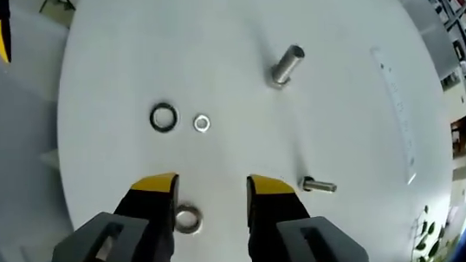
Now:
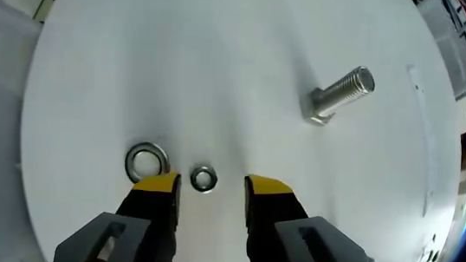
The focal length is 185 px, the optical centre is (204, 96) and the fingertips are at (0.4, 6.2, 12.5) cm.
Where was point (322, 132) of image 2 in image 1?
[281, 94]
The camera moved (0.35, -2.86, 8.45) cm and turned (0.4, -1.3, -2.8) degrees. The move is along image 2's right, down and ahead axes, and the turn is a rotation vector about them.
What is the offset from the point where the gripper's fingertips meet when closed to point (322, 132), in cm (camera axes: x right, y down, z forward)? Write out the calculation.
Same point in image 1: (281, 94)
Lens distortion: too large to triangulate
Depth by eye: about 13.1 cm
Right of the camera: about 9.9 cm
Down from the camera: about 3.0 cm
From the fingertips = (right, down, depth) - fingertips = (9.9, 3.0, 13.1) - (0.4, 6.2, 12.5) = (9.5, -3.2, 0.6) cm
Between the fingers? no
